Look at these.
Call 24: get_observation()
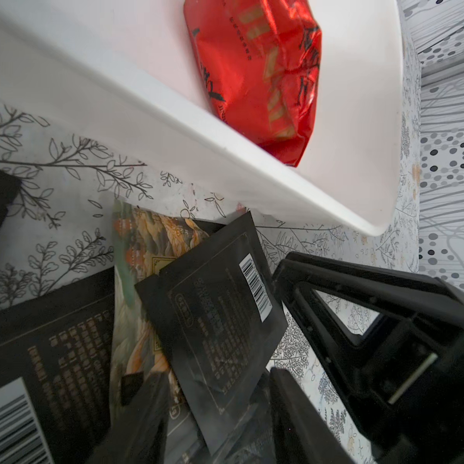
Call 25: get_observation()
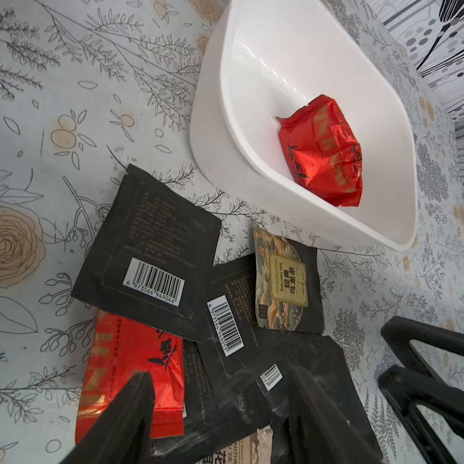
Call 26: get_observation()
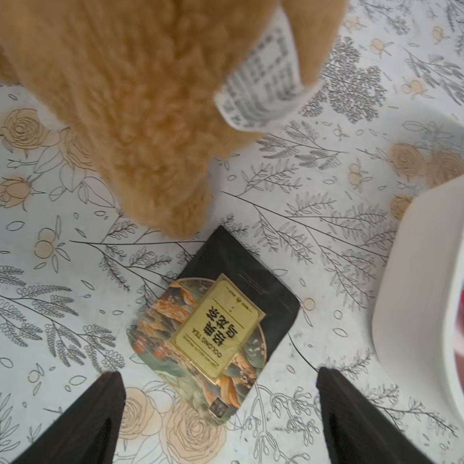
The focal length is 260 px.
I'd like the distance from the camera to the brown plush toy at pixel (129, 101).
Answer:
About 70 millimeters
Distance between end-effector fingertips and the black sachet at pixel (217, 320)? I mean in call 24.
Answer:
About 34 millimeters
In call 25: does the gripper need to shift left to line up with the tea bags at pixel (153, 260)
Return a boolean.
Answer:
True
